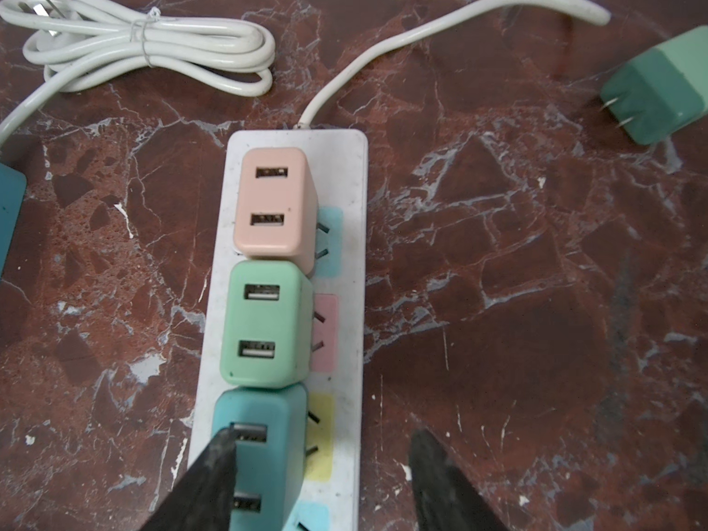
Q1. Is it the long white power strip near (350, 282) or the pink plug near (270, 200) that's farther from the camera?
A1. The long white power strip

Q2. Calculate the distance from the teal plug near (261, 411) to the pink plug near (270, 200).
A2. About 6.8 cm

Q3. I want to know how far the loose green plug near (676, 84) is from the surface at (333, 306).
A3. About 20.5 cm

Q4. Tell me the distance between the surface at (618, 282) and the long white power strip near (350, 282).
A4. About 14.7 cm

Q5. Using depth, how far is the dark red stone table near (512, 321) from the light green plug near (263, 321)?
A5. About 13.9 cm

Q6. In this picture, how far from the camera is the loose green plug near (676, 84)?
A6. About 18.1 cm

